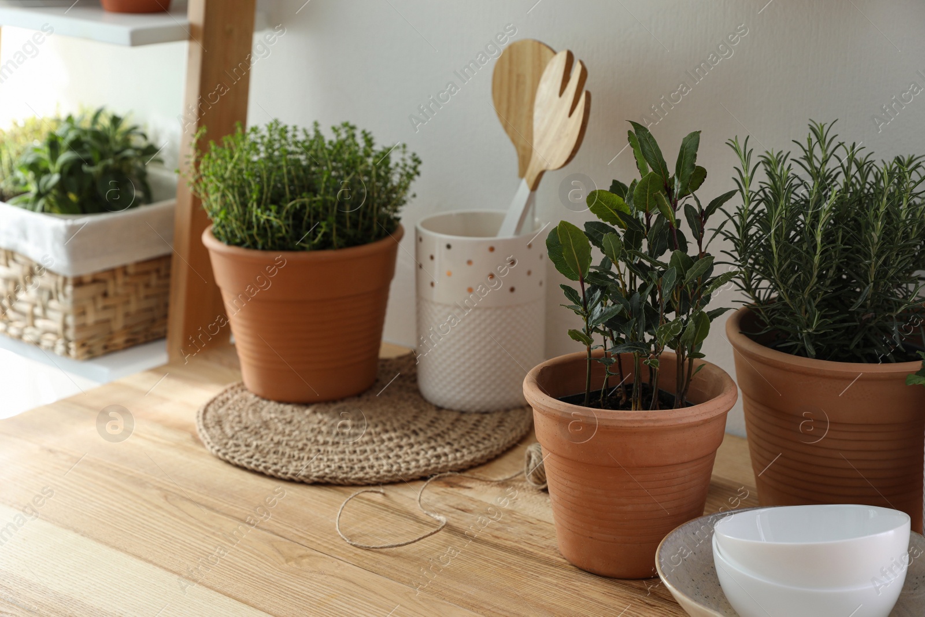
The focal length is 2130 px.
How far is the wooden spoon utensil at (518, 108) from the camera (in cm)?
170.1
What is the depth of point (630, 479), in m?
1.48
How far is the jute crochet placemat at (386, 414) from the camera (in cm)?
167.2
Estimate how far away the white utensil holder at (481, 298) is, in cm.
169.6
